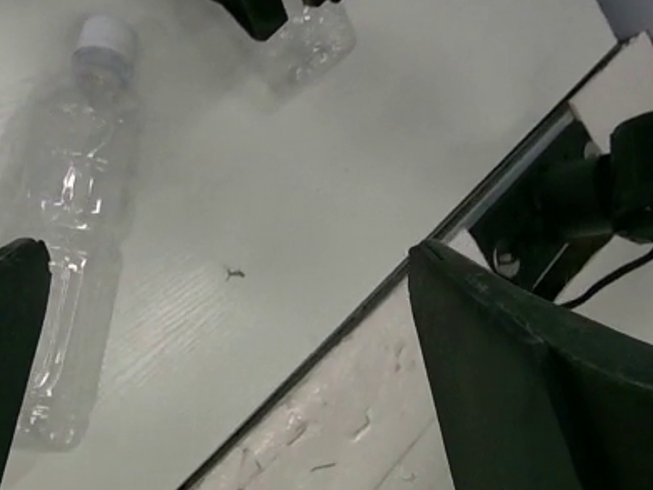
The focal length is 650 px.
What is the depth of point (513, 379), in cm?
9.1
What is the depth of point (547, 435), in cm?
8.0
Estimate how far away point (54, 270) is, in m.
0.338
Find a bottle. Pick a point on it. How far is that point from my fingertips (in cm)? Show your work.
Where the fingertips would meet: pixel (229, 247), depth ≈ 14.9 cm
Bottle: pixel (67, 187), depth ≈ 35.0 cm
Forward = object depth − fingertip depth = 35.0 − 14.9 = 20.1 cm
Right of the fingertips ≈ -9.5 cm
Down from the fingertips ≈ -1.0 cm
Distance = √(forward² + right² + down²) = √(20.1² + (-9.5)² + (-1.0)²) = 22.3 cm
